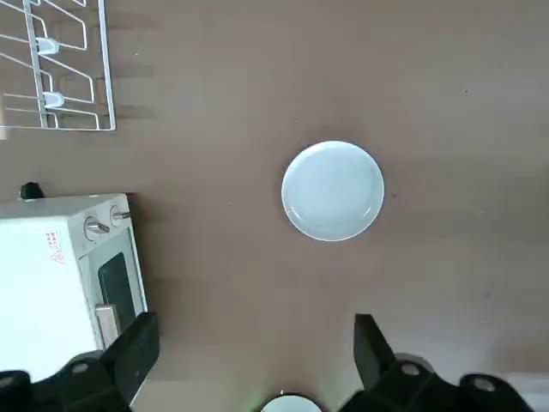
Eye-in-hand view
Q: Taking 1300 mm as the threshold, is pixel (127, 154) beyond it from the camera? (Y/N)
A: N
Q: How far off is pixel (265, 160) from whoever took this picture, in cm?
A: Depth: 61.8 cm.
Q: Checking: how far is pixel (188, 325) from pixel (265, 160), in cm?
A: Just about 38.8 cm.
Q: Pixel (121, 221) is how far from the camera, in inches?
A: Maybe 23.2 in.
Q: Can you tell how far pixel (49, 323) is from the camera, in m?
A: 0.485 m or so.
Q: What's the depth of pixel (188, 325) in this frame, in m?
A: The depth is 0.708 m.
